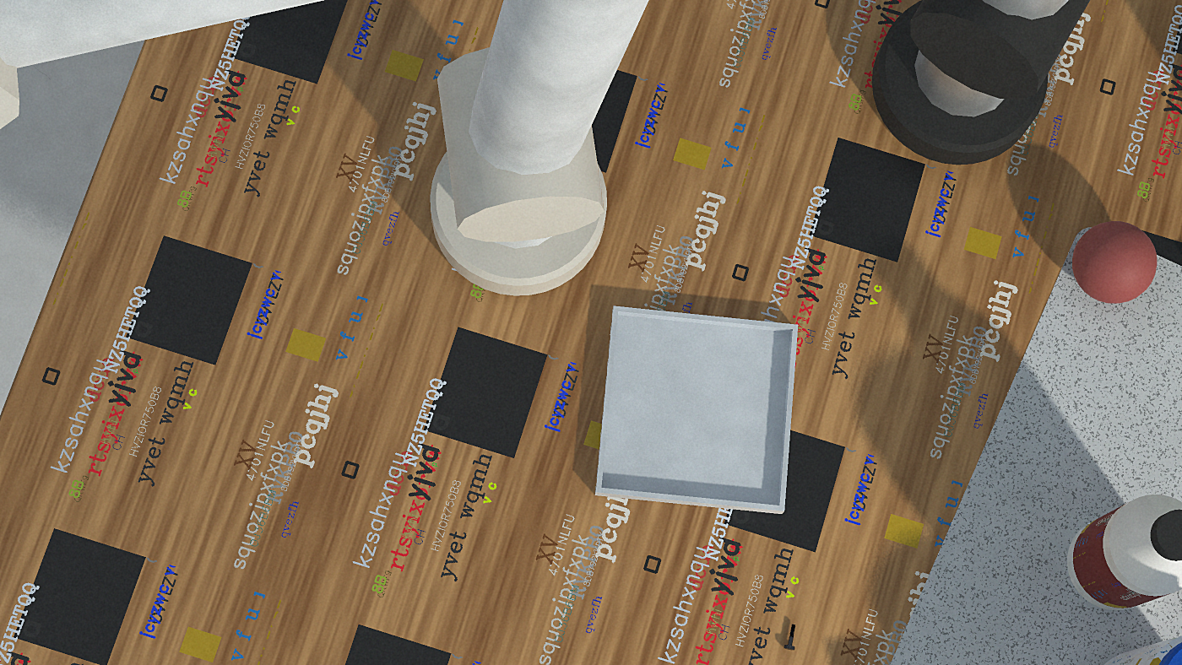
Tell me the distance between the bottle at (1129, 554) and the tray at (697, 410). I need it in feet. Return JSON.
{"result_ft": 1}
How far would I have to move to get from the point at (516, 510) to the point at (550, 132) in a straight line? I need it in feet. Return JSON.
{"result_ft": 1}
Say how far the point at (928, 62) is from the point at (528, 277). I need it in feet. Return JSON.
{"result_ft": 1}
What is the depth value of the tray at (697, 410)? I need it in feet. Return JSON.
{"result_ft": 5}
